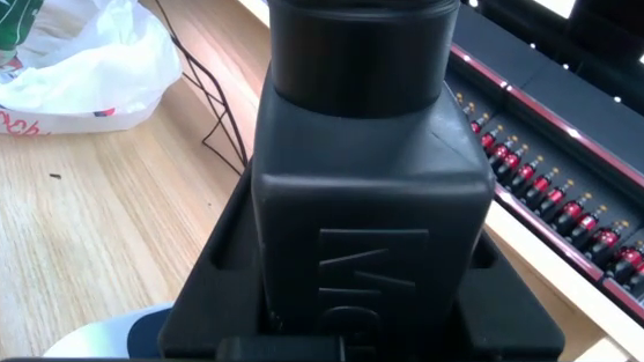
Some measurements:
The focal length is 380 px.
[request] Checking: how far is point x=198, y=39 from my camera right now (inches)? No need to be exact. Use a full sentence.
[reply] The distance from the camera to point x=198, y=39 is 25 in.
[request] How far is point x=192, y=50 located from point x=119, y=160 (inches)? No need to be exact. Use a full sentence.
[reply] Measured in 3D, the distance from point x=192, y=50 to point x=119, y=160 is 15 in.
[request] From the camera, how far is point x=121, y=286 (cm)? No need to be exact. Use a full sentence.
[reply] The camera is separated from point x=121, y=286 by 21 cm.
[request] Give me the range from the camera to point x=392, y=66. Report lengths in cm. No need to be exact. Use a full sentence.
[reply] The distance from the camera to point x=392, y=66 is 6 cm.
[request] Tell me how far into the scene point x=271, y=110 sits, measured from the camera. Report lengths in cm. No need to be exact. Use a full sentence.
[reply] The range from the camera to point x=271, y=110 is 7 cm.
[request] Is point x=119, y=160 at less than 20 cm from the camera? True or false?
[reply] False.
